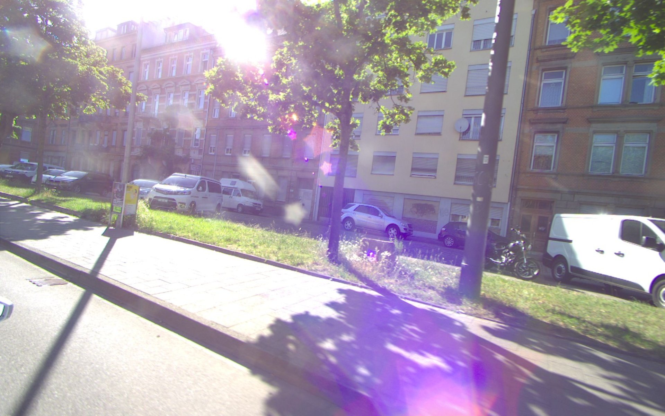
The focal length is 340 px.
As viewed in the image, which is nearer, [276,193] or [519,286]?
[519,286]

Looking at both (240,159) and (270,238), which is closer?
(270,238)

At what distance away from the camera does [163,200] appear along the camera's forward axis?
15.1m

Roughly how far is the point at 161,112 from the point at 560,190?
3824 centimetres

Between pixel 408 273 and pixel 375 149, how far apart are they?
19082mm

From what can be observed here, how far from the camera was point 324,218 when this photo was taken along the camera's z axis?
27020 mm

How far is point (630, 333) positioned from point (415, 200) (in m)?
18.7

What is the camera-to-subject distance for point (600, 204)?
1821 cm

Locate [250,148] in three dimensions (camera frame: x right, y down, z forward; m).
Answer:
(-7.58, -5.99, 30.99)

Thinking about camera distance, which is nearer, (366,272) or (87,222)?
(366,272)

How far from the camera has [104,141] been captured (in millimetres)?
43936

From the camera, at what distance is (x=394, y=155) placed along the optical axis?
78.9 feet

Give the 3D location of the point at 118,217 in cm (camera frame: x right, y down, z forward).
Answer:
(-623, 0, 987)

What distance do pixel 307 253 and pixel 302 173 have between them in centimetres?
1998

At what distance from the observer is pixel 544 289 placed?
289 inches

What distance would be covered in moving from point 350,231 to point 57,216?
14.2 metres

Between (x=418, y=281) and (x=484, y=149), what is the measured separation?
2.62m

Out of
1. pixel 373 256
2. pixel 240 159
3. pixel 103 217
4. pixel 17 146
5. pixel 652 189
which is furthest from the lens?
pixel 17 146

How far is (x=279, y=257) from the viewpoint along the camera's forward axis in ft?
24.5

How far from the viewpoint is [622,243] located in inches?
320

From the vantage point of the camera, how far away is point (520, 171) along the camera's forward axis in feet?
65.6

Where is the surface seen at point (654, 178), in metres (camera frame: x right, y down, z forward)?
(15.95, -1.88, 17.04)

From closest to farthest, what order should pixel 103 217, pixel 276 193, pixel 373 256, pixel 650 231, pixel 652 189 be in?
pixel 373 256 < pixel 650 231 < pixel 103 217 < pixel 652 189 < pixel 276 193
